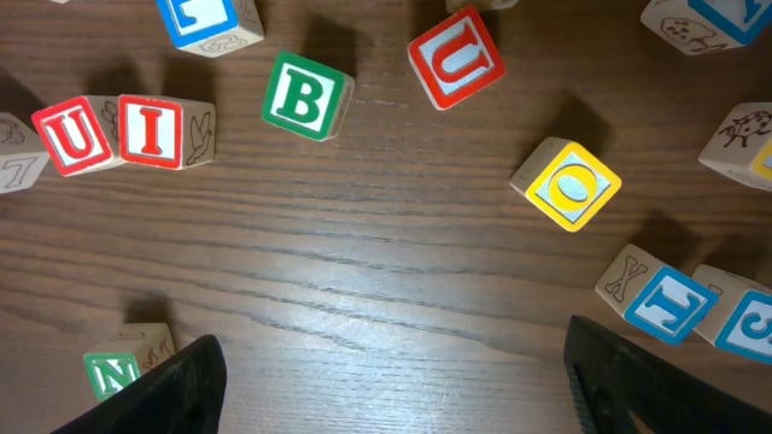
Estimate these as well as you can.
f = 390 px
(1) Would moving the green-framed cube near [306, 101] a bit to the left, as the camera sees it, bring it sideways closer to the red-framed cube near [167, 124]?
[A] yes
[B] no
Solution: [A]
(2) After a left-right mirror of this image, would the red-framed cube near [167, 124] sit in the left or right half?
[A] right
[B] left
Solution: [A]
